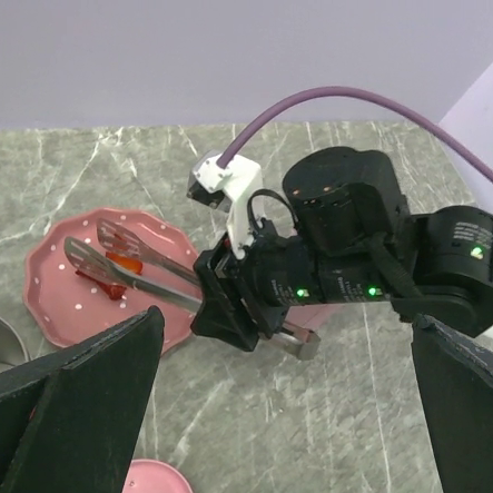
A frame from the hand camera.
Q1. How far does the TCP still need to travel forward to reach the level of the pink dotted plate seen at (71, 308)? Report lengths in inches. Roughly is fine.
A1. About 7 in

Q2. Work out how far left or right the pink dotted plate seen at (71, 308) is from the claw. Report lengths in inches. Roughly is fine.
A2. 10 in to the left

